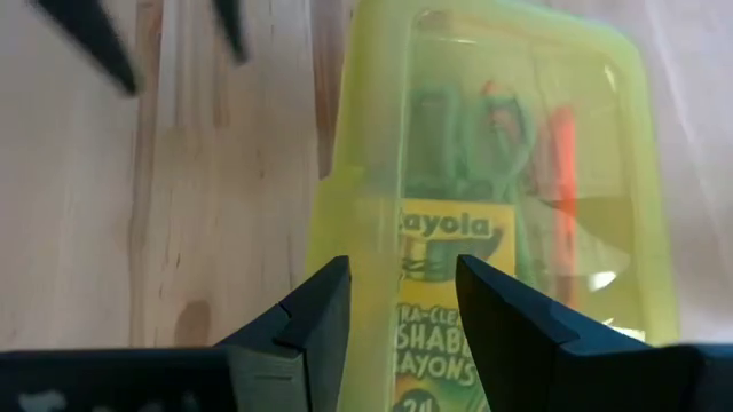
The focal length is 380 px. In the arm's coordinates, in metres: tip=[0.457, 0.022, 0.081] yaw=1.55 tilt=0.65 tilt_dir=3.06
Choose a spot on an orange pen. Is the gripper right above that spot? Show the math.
Orange pen: at (560, 155)
Where the gripper would land: (383, 292)
Error right in the image ~ 0.104 m
Error up in the image ~ 0.078 m
Image right, in the arm's axes = (cos(yaw), sin(yaw)) = (cos(1.55), sin(1.55)) = (0.021, 1.000)
Image up, in the arm's axes = (-sin(yaw), cos(yaw)) = (-1.000, 0.021)
Move = error right * image right + error up * image up = 0.104 * (0.021, 1.000) + 0.078 * (-1.000, 0.021) = (-0.076, 0.106) m
Goal = tip + move = (0.457, 0.022) + (-0.076, 0.106) = (0.381, 0.128) m
Distance to move = sqrt((-0.076)**2 + 0.106**2) = 0.130 m
Lined up (within 0.02 m)? 0.130 >= 0.02, so no
